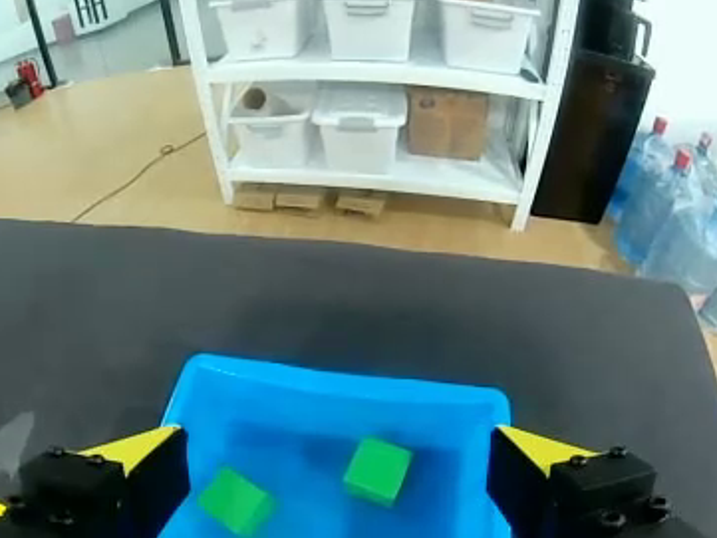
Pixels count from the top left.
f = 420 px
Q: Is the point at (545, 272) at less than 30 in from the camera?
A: yes
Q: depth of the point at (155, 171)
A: About 1825 mm from the camera.
